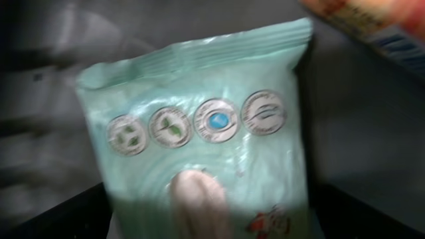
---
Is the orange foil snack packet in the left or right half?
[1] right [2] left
1
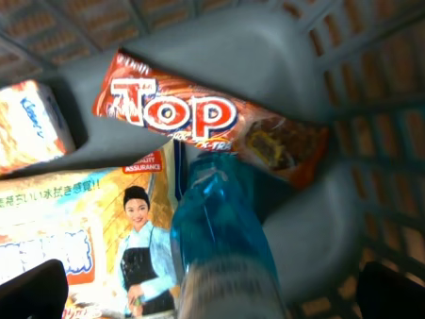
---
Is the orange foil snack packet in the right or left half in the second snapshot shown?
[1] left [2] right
1
